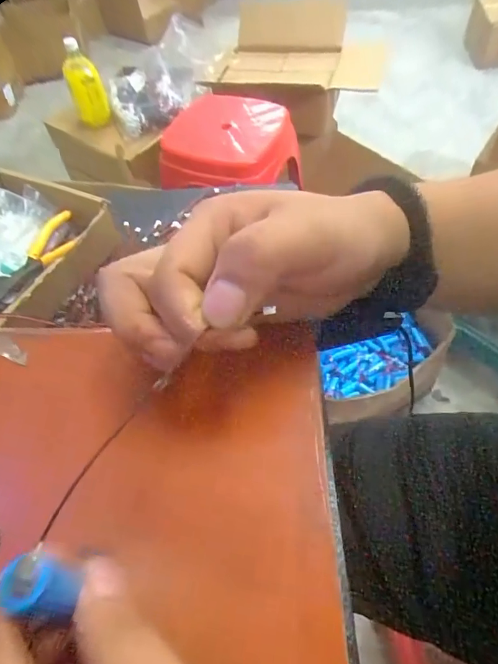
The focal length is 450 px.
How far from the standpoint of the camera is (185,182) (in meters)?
1.020

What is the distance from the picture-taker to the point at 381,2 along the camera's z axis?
7.475 feet

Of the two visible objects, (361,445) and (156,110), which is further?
(156,110)

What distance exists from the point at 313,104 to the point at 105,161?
556 mm

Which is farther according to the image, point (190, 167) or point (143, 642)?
point (190, 167)

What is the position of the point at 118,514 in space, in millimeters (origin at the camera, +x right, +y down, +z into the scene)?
(-54, 76, 185)

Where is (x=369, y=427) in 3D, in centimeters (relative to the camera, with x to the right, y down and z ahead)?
(12.0, 9.6, 44.9)

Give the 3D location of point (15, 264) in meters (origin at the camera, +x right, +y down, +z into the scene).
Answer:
(-0.201, -0.058, 0.384)

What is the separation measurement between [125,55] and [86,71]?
1219mm

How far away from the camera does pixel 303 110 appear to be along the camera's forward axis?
3.769 ft

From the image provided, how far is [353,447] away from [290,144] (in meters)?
0.835

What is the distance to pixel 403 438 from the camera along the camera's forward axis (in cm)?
43.9

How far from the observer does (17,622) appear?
4.76 inches

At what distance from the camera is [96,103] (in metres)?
1.115

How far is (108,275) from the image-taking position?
18.1cm

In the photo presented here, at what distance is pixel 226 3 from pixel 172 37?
144.8 cm

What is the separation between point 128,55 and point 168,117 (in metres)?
1.291

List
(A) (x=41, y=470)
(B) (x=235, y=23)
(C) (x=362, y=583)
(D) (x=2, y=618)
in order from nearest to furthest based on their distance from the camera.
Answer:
(D) (x=2, y=618) → (A) (x=41, y=470) → (C) (x=362, y=583) → (B) (x=235, y=23)

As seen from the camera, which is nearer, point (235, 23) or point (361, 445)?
point (361, 445)

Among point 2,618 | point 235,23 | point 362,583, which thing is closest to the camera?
point 2,618

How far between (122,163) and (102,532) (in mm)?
1043

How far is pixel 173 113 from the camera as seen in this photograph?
3.728 feet

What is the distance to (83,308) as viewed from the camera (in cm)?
39.1
